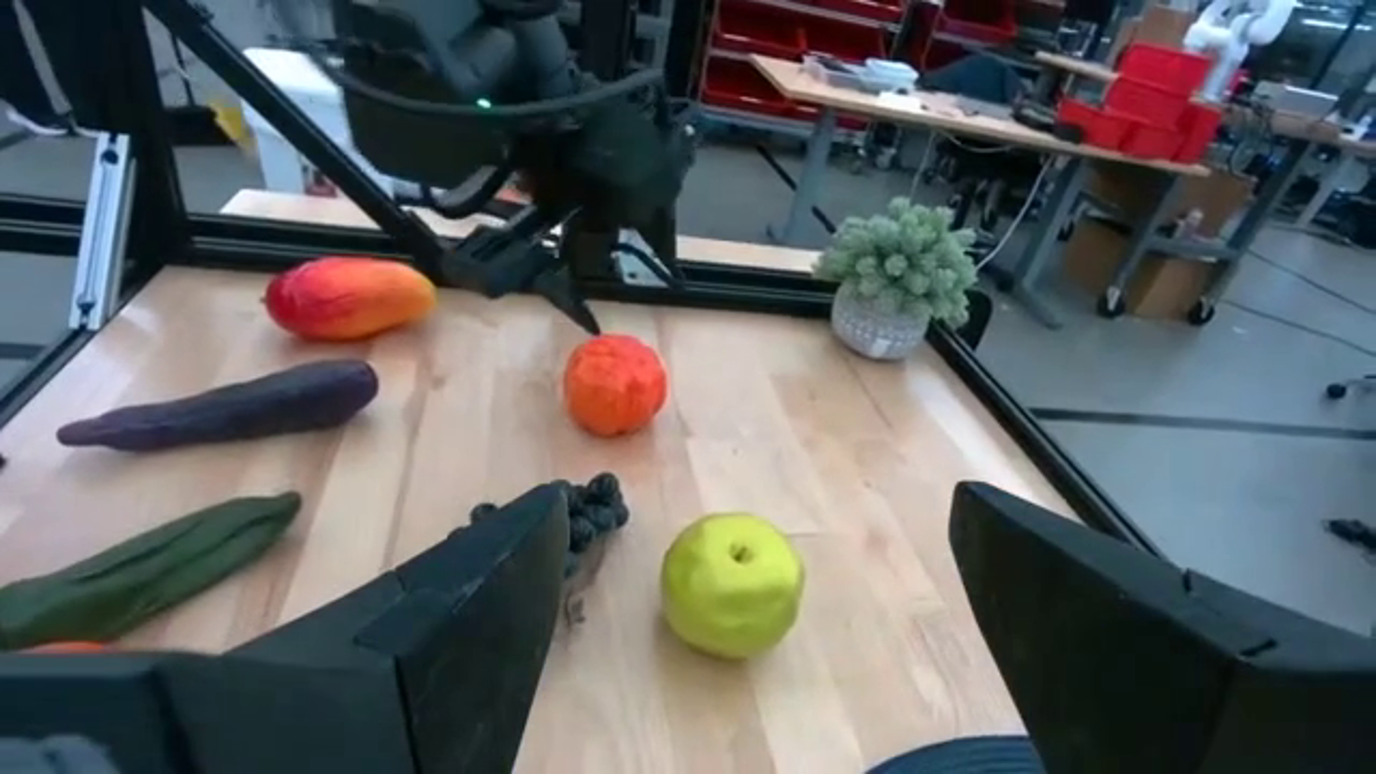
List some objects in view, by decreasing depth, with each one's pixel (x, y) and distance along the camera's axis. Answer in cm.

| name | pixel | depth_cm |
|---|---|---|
| red plastic bin | [848, 41] | 366.3 |
| cardboard box | [1162, 284] | 311.2 |
| cardboard box | [1220, 196] | 295.3 |
| red plastic bin | [1101, 130] | 252.1 |
| red plastic bin | [1198, 125] | 251.0 |
| red plastic bin | [1142, 138] | 250.5 |
| wooden workbench | [934, 110] | 247.1 |
| red plastic bin | [1151, 104] | 246.7 |
| red plastic bin | [1177, 72] | 243.6 |
| potted green plant | [901, 269] | 60.6 |
| wooden workbench | [856, 459] | 53.4 |
| orange pumpkin | [330, 297] | 50.6 |
| orange pumpkin | [613, 385] | 47.5 |
| purple eggplant | [317, 394] | 43.6 |
| green apple | [732, 585] | 33.7 |

